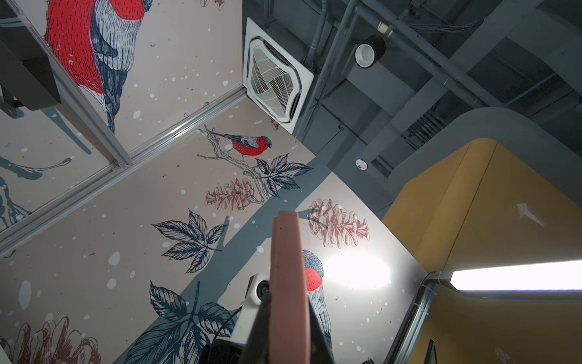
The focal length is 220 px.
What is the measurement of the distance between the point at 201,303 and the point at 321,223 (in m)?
0.436

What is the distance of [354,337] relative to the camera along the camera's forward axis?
27.69 inches

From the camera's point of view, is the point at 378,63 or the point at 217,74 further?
the point at 378,63

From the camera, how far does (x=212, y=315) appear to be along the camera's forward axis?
62.5cm

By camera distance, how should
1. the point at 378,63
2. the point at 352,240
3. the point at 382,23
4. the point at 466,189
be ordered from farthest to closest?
the point at 378,63 > the point at 382,23 > the point at 466,189 > the point at 352,240

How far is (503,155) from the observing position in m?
1.321

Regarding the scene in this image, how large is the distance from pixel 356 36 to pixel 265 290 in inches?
86.24

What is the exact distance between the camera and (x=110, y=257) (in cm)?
62.3

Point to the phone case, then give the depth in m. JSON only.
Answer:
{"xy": [288, 291], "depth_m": 0.071}

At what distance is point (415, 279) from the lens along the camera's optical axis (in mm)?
832

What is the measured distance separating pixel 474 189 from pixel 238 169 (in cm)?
120.5

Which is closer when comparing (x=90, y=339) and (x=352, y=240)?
(x=90, y=339)

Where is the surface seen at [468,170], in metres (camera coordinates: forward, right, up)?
(1.280, 0.990, 0.064)

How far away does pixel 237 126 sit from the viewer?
2.910ft

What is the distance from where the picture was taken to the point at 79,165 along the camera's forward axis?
24.33 inches

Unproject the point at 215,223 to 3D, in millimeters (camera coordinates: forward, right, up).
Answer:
(718, -247, -126)

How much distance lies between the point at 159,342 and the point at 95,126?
0.544 metres

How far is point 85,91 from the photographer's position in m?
0.506
